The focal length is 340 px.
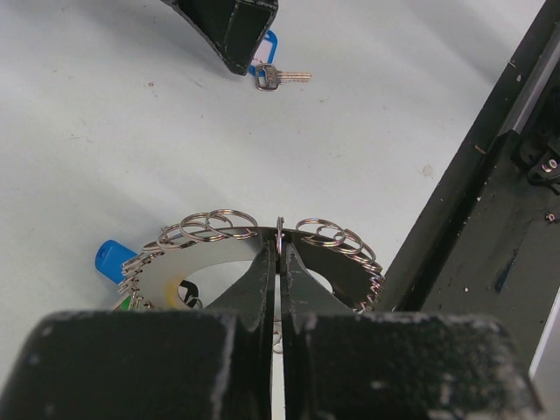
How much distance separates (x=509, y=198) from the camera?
0.343 metres

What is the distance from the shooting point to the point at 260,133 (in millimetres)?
287

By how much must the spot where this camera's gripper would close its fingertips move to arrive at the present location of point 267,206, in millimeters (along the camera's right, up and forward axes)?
(-11, 22, 125)

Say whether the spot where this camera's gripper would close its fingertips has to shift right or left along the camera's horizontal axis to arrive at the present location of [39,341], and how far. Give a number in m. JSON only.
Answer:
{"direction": "left", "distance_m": 0.022}

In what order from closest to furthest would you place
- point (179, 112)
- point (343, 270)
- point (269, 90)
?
point (343, 270), point (179, 112), point (269, 90)

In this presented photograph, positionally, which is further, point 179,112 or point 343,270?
point 179,112

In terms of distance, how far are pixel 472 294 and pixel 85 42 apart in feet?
1.277

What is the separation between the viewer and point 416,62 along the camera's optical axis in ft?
1.153

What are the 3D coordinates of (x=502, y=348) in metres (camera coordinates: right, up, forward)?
(0.021, -0.013, 0.033)

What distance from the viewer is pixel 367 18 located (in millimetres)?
345

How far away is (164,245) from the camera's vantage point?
0.510 feet

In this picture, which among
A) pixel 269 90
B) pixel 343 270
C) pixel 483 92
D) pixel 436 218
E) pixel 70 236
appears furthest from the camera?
pixel 483 92

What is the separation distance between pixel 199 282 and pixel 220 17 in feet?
0.604

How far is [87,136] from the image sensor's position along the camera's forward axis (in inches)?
9.80

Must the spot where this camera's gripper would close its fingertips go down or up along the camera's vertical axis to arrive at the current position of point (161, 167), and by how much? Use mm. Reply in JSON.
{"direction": "up", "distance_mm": 52}

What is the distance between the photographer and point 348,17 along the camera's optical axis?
1.113 ft

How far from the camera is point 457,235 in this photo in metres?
0.320

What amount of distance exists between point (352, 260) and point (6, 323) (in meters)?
0.216

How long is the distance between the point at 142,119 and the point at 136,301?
0.151 meters

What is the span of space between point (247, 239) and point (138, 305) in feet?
0.235

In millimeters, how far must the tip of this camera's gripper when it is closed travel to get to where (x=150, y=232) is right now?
135

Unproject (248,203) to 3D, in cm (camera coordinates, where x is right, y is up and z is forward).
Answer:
(-2.7, 0.7, 27.1)

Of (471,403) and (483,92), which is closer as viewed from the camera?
(471,403)

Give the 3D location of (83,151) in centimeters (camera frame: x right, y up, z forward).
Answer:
(-14.5, 4.4, 24.6)

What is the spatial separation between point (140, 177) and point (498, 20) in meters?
0.438

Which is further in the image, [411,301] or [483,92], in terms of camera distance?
[483,92]

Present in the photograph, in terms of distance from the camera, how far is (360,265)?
16.4 cm
